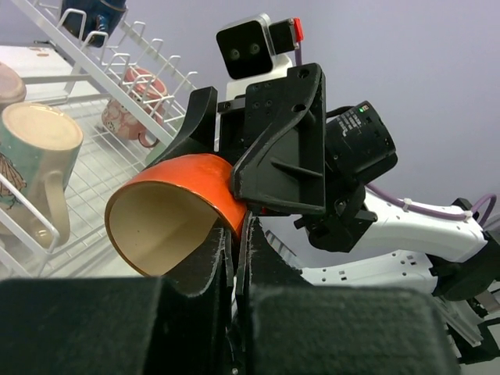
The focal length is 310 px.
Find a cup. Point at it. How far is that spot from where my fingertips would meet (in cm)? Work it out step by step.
Where the fingertips would meet: pixel (237, 240), depth ≈ 14.8 cm
Cup: pixel (162, 214), depth ≈ 13.1 cm
Ahead = object depth - fingertip depth = 13.1 - 14.8 = -1.7 cm
Right of the fingertips ≈ -3.2 cm
Down from the fingertips ≈ -1.4 cm
Distance = sqrt(ahead^2 + right^2 + down^2) = sqrt((-1.7)^2 + (-3.2)^2 + (-1.4)^2) = 3.9 cm
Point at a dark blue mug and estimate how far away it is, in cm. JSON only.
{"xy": [105, 13], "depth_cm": 37.9}
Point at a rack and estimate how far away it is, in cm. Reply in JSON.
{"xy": [110, 160], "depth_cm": 60.4}
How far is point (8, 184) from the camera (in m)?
0.293
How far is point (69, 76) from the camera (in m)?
0.527
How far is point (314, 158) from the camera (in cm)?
19.8
